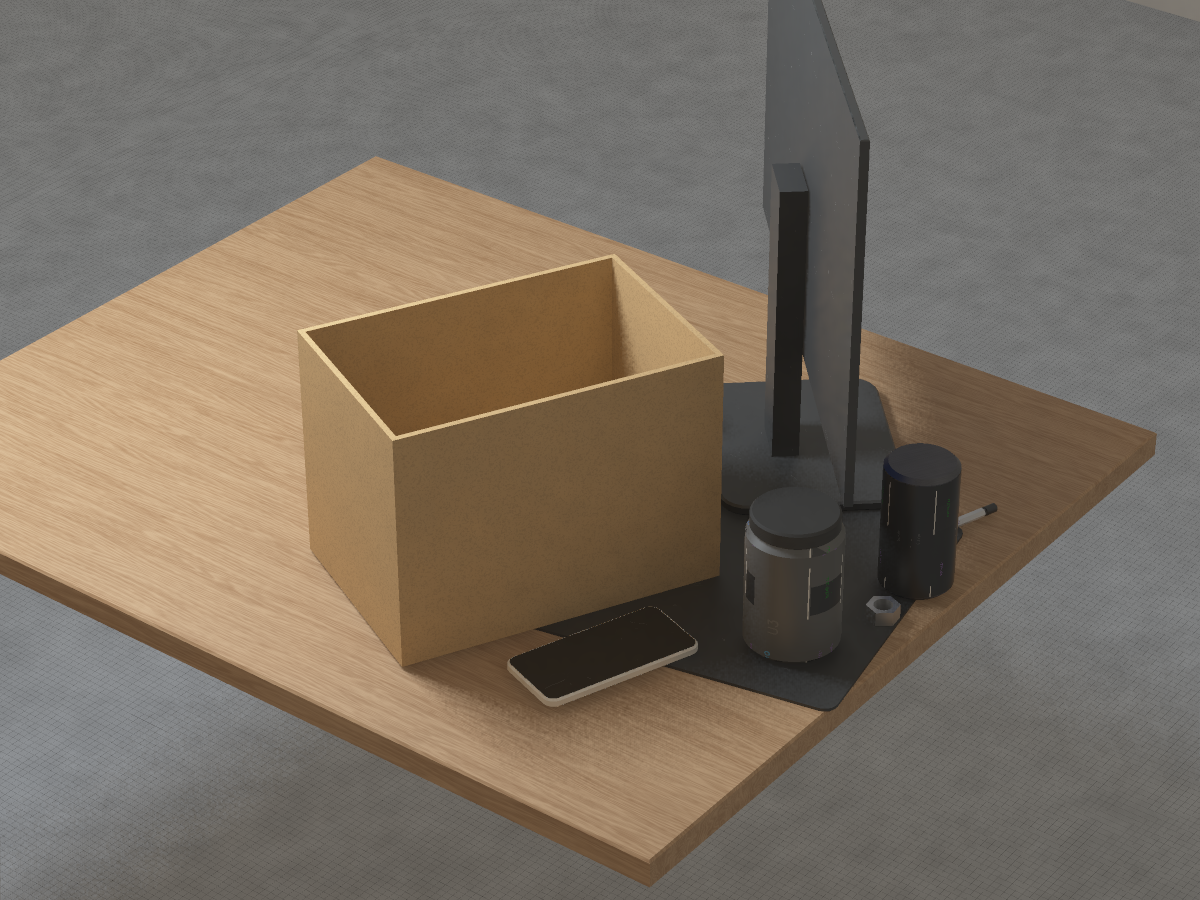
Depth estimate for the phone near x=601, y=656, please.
8.7 feet
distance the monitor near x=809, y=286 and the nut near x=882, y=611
1.0 feet
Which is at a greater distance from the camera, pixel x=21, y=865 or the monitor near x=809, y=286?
Pixel x=21, y=865
